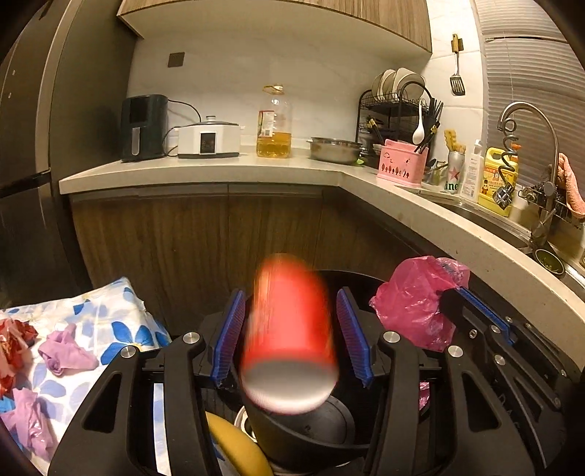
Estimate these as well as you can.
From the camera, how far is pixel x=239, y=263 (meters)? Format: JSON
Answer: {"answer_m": 0.750}
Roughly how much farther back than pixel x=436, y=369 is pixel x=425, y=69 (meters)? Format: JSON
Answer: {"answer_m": 0.731}
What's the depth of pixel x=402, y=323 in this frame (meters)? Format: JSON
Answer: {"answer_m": 0.119}
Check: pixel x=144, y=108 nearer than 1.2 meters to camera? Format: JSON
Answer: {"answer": true}
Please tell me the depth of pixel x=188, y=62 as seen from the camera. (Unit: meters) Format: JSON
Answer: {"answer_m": 0.818}
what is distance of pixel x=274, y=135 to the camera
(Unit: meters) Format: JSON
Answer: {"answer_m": 0.898}
